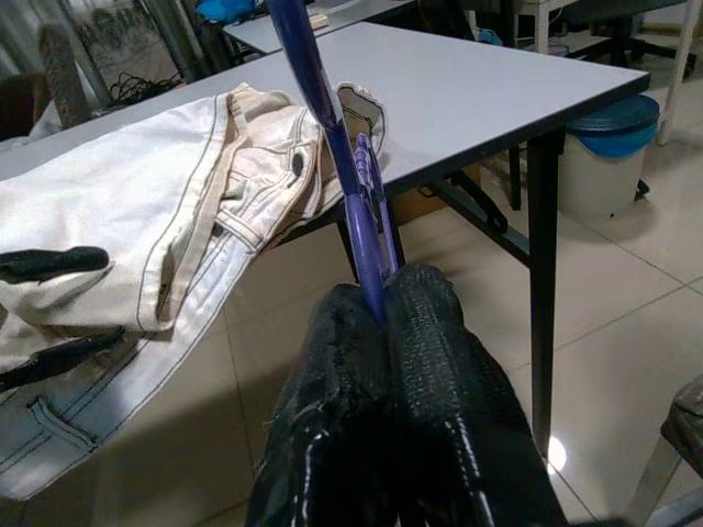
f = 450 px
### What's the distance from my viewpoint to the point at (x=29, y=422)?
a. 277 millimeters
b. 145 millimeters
a

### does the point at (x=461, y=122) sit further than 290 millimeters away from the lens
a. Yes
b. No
a

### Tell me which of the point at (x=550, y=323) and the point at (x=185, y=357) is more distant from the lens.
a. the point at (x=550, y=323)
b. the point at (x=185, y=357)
a

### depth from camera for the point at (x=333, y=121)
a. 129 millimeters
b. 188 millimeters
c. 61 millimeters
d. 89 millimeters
d

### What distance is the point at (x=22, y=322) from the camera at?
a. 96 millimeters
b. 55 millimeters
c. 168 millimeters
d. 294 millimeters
d

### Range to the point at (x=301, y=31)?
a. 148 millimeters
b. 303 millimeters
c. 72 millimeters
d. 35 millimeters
c

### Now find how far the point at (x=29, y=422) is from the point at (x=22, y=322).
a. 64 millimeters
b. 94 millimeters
a

